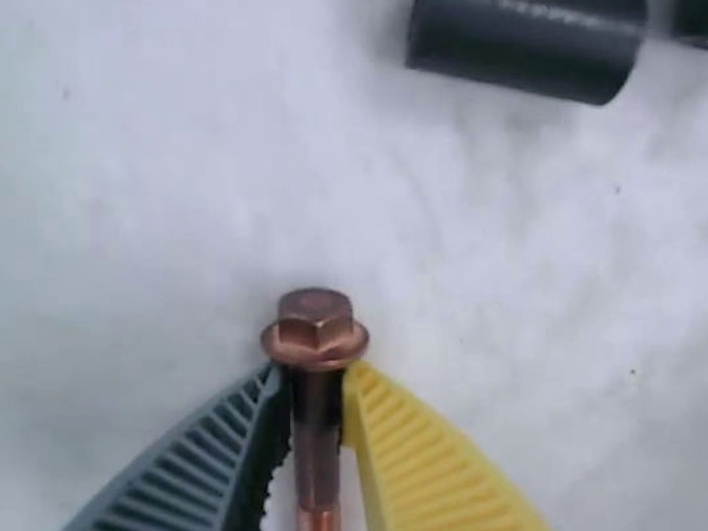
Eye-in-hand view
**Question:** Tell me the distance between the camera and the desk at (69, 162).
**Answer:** 117 mm

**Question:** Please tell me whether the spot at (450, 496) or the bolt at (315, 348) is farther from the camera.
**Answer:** The bolt at (315, 348)

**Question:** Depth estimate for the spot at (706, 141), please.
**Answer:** 116 mm

